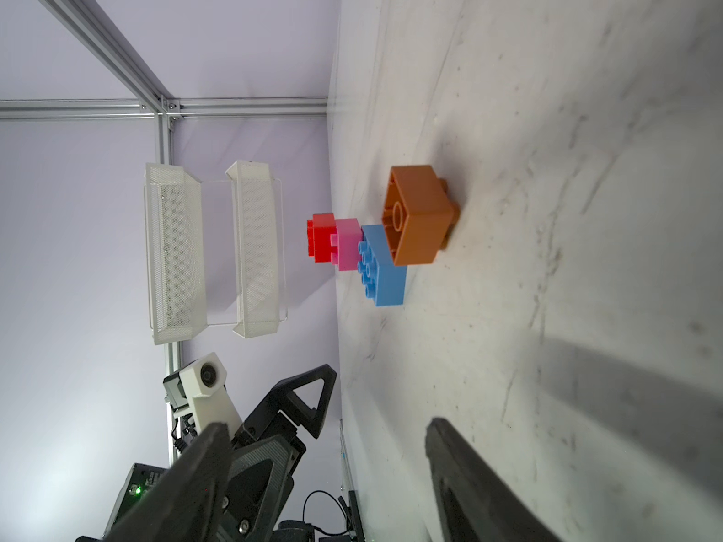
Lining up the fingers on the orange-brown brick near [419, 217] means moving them 1 inch to the right and 2 inches up.
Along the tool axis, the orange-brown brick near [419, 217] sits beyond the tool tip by 2 inches.
